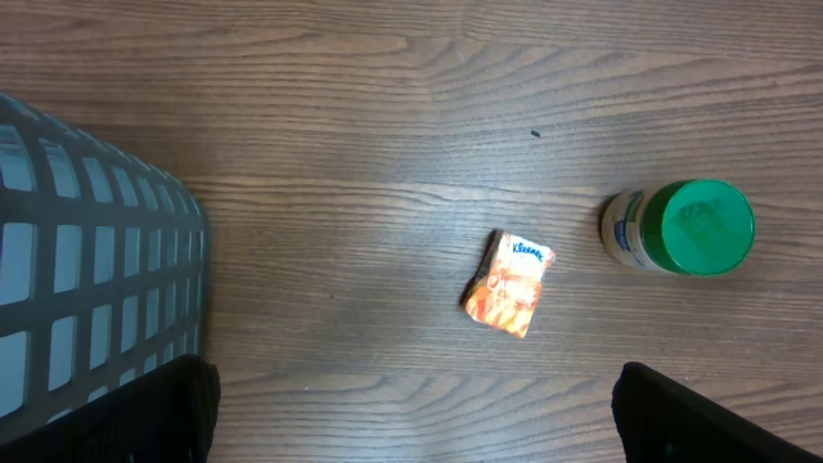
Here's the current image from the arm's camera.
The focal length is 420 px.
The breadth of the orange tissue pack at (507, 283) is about 5 centimetres.
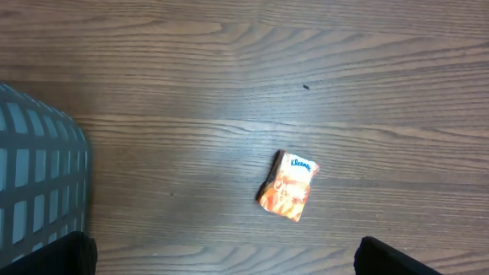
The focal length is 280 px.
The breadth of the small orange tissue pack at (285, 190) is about 5 centimetres.
